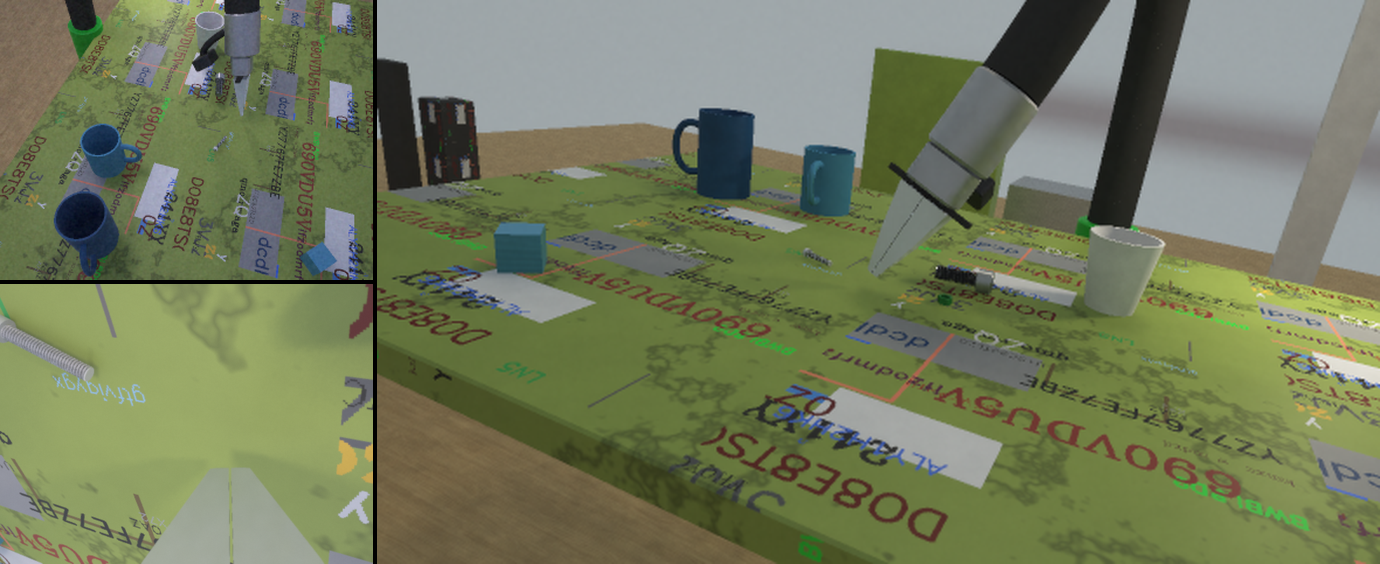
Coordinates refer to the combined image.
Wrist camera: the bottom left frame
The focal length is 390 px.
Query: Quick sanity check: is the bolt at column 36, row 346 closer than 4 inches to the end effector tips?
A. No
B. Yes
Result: B
